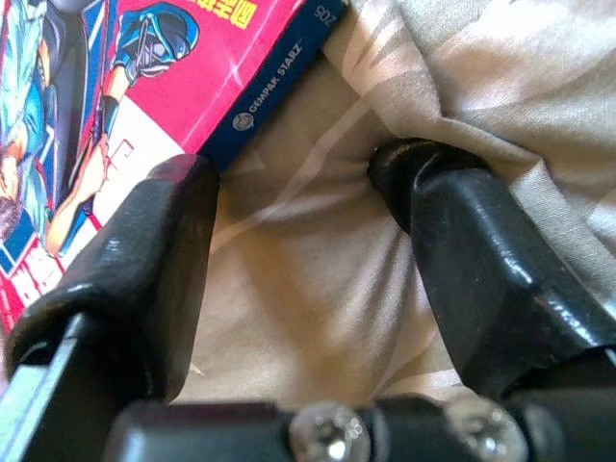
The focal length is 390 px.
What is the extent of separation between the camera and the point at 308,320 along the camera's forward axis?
4.15 inches

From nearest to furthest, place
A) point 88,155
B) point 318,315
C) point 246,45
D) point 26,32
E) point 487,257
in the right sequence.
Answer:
1. point 487,257
2. point 246,45
3. point 318,315
4. point 88,155
5. point 26,32

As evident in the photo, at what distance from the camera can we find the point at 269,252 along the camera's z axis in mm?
106

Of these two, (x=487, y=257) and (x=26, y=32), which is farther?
(x=26, y=32)

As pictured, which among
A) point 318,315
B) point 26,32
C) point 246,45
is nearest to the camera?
point 246,45

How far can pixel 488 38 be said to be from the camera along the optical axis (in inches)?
2.80

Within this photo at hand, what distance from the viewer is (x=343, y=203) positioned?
10.0cm

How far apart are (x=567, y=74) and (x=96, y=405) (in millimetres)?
95

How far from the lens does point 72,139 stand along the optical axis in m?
0.13

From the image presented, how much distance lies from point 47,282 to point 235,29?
0.12 m

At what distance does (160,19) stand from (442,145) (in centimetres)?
8.0

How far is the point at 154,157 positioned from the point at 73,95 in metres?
0.06

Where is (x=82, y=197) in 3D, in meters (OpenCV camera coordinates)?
(-0.076, -0.010, 0.130)

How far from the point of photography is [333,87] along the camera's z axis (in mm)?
88

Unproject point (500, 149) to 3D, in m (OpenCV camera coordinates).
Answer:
(0.038, -0.015, 0.075)

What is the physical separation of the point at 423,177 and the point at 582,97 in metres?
0.03

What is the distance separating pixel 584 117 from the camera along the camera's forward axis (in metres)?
0.07

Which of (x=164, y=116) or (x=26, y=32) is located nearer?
(x=164, y=116)

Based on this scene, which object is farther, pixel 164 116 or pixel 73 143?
pixel 73 143

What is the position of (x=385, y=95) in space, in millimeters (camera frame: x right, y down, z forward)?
(16, -27, 79)

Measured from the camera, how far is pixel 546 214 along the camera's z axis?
0.07m

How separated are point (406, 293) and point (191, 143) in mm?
66

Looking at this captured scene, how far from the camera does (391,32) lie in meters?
0.08
